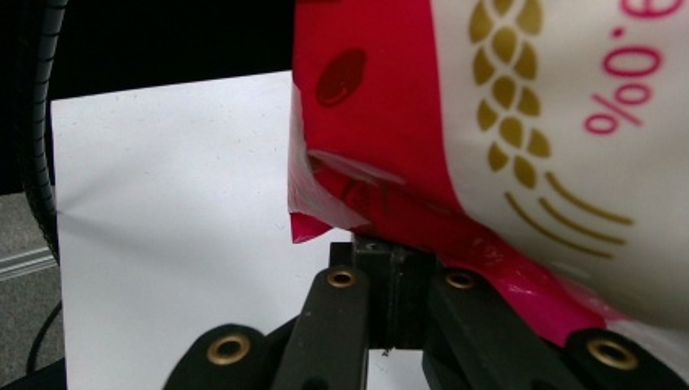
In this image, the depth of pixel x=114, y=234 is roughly 21.1 cm.
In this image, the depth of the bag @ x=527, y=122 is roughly 5.0 cm.
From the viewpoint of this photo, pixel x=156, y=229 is 21.5 cm away.
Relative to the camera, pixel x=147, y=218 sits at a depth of 22.2 cm.
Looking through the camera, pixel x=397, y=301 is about 8.1 cm away.
